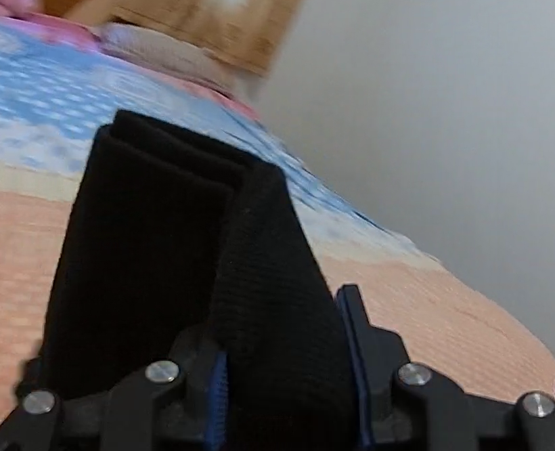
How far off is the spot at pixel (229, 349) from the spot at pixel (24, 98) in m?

0.78 metres or so.

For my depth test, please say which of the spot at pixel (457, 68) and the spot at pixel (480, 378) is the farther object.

the spot at pixel (457, 68)

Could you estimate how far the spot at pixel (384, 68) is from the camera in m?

That's 2.01 metres.

